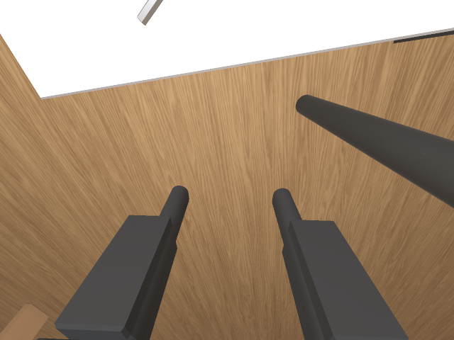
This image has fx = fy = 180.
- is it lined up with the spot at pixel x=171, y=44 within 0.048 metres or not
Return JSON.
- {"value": false}
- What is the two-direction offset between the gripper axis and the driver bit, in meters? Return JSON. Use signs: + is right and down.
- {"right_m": -0.066, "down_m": -0.118}
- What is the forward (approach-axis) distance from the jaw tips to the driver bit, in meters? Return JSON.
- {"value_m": 0.077}
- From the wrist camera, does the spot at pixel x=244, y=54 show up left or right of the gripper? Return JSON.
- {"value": "right"}
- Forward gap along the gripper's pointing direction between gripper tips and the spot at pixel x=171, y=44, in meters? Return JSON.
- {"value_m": 0.085}
